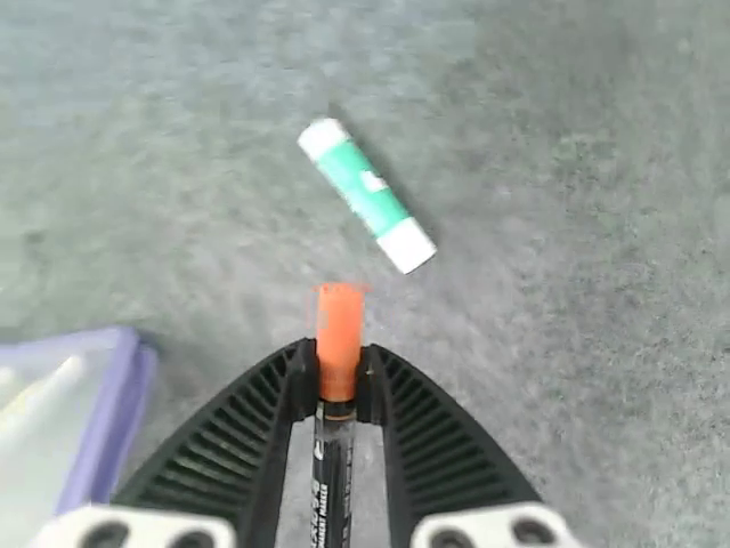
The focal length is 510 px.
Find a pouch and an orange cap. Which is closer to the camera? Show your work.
Pouch: pixel (69, 422), depth: about 28.3 cm
Orange cap: pixel (338, 325), depth: about 12.3 cm
Compare the depths: 12.3 < 28.3
Closer: orange cap
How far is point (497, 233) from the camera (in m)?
0.259
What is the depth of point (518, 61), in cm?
25.1
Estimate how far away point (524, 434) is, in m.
0.266
